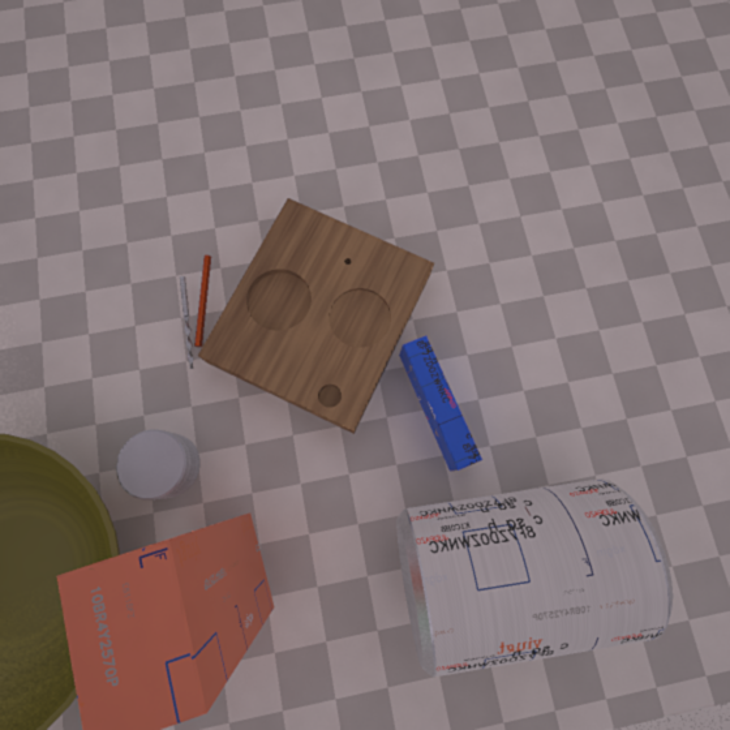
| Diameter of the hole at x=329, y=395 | 13 mm |
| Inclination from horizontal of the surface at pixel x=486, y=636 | 25° |
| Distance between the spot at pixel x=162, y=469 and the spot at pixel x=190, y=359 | 70 mm |
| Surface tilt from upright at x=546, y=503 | 32° |
